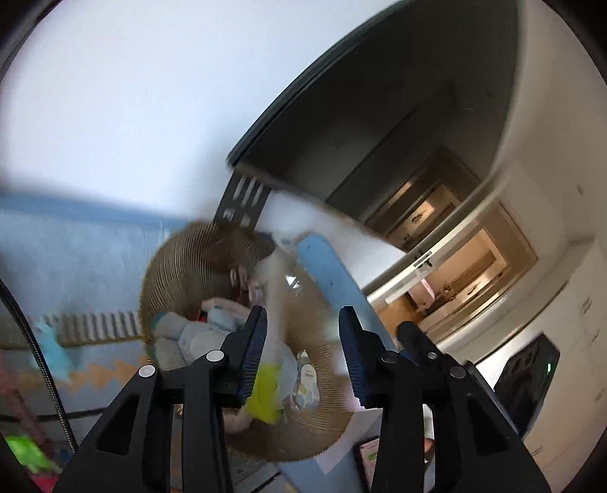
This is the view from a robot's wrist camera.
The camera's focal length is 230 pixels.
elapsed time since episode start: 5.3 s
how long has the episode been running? It's been running for 5.3 s.
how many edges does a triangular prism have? 9 edges
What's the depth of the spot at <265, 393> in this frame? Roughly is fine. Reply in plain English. The camera is separated from the spot at <265, 393> by 15 centimetres.
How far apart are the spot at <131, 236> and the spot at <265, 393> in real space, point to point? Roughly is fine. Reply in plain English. The distance from the spot at <131, 236> to the spot at <265, 393> is 21 centimetres.
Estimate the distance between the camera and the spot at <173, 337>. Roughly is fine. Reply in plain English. The spot at <173, 337> has a depth from the camera of 14 centimetres.
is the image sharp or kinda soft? It's fairly soft, with blur and haze in places.
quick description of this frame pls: A black two-fingered gripper is over a round brown container of soft-looking items on a blue surface, with a dark screen behind it and a doorway off to the right.
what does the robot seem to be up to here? Probably picking or placing items at a container
